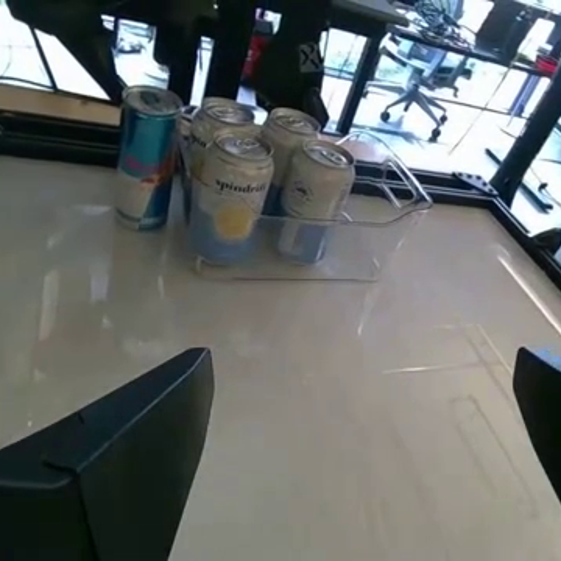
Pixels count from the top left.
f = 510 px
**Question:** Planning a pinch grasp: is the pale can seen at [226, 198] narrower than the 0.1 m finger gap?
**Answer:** yes

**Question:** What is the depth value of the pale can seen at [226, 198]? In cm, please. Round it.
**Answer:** 45 cm

